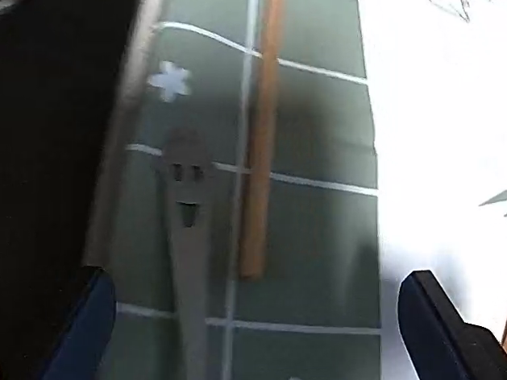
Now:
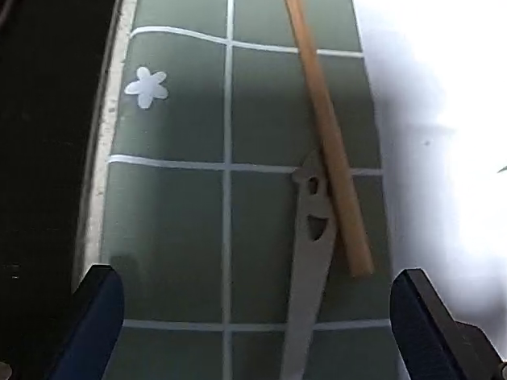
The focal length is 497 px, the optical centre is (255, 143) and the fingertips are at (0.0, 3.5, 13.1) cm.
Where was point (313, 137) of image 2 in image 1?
[316, 152]
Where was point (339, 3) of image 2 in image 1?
[349, 29]
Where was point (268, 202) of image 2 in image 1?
[271, 208]
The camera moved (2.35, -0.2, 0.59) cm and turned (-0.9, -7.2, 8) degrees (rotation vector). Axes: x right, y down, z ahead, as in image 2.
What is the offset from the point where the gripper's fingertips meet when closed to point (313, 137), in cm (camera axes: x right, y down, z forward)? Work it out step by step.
Match in image 1: (316, 152)
Lens distortion: small
Without the rotation = (316, 152) rotated by (0.9, 7.2, -8) degrees = (381, 131)
Shift in x = 381 - 313 = 68 px
Pixels from centre = 381 - 255 = 126 px
Depth = (focal length × move right - pixels from centre × move ahead) / shift = (497 × 2.35 - 126 × 0.59) / 68 = (1167.95 - 74.34) / 68 = 1093.61 / 68 = 16.1 cm
Right of the camera = (x - centre x) × depth / focal length = (313 - 255) × 16.1 / 497 = 1.9 cm
Down from the camera = (y - centre y) × depth / focal length = (137 - 143) × 16.1 / 497 = -0.2 cm
From the fingertips = (right, down, depth) - fingertips = (1.9, -0.2, 16.1) - (0.0, 3.5, 13.1) = (1.9, -3.7, 3.0) cm
If I closed now, would that point be between the fingertips? no
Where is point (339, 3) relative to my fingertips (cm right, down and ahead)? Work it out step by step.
Match in image 1: (349, 29)
Lens distortion: small
Without the rotation = (349, 29) rotated by (0.9, 7.2, -8) degrees = (398, 0)
Shift in x = 398 - 339 = 59 px
Pixels from centre = 398 - 255 = 143 px
Depth = (focal length × move right - pixels from centre × move ahead) / shift = (497 × 2.35 - 143 × 0.59) / 59 = (1167.95 - 84.37) / 59 = 1083.58 / 59 = 18.4 cm
Right of the camera ≈ 3.3 cm
Down from the camera ≈ -5.4 cm
From the fingertips = (right, down, depth) - fingertips = (3.3, -5.4, 18.4) - (0.0, 3.5, 13.1) = (3.3, -8.9, 5.3) cm
If I closed now, would that point be between the fingertips? no
